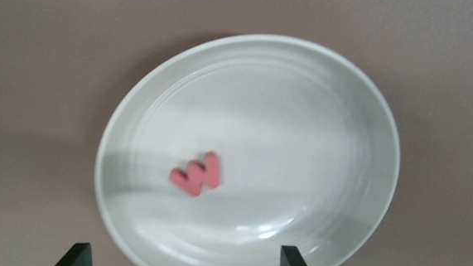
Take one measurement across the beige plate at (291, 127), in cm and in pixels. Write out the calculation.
Actual size ≈ 19.5 cm
Edge pixels: (103, 219), (391, 112)
Size in pixels = √((391 - 103)² + (219 - 112)²) = 307 px
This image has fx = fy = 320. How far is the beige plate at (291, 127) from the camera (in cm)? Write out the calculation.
Distance from the camera = focal length · actual size / size in pixels = 320 · 19.5 / 307 = 20.3 cm
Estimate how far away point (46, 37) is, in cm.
19.4
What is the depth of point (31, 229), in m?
0.251
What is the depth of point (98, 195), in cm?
20.6
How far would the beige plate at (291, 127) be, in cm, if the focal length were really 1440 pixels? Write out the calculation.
Distance from the camera = focal length · actual size / size in pixels = 1440 · 19.5 / 307 = 91.5 cm
